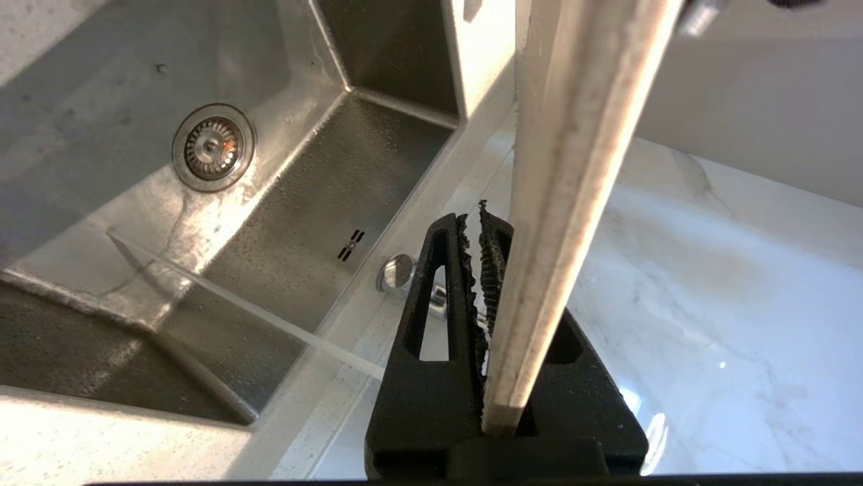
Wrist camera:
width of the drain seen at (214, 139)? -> 10.7 cm
